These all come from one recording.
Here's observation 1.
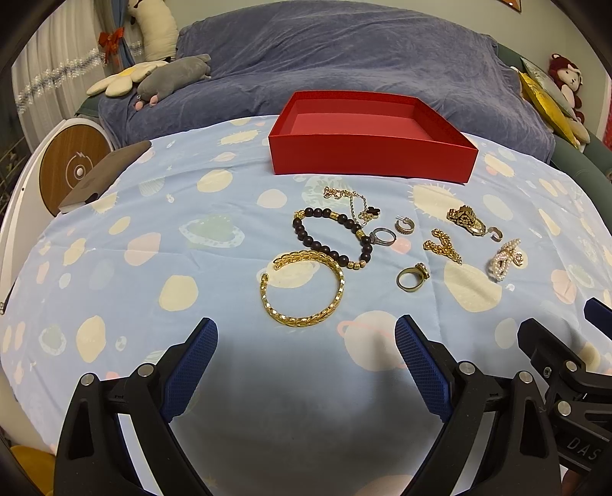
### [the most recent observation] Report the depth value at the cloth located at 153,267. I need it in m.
0.180 m

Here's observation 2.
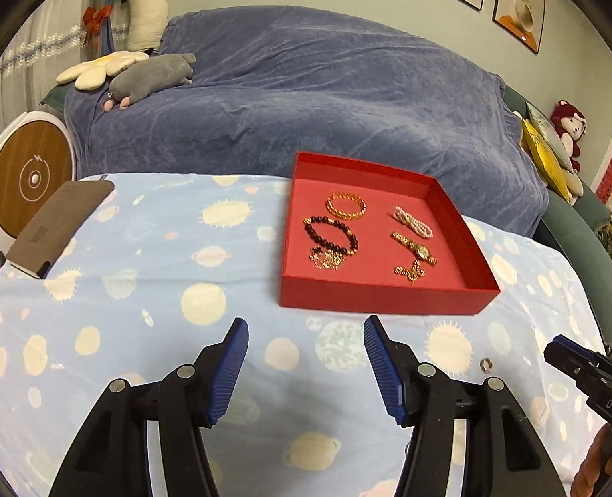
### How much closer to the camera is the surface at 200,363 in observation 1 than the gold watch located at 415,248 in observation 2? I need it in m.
0.209 m

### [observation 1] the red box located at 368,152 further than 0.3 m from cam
no

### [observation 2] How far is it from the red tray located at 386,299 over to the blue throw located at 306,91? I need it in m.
0.958 m

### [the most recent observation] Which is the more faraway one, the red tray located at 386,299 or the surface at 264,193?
the surface at 264,193

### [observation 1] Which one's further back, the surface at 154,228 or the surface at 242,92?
the surface at 242,92

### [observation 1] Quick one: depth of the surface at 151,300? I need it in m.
0.159 m

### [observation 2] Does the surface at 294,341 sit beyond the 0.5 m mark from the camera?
no

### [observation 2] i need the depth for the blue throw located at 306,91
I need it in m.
0.877 m

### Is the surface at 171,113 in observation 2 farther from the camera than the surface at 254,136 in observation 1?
yes

